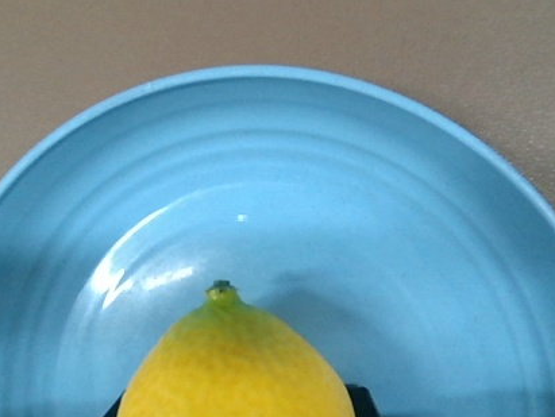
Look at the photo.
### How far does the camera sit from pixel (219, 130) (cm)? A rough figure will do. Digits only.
15

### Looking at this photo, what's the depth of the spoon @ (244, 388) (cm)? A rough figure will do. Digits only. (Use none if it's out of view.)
none

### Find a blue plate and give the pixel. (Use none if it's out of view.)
(385, 215)

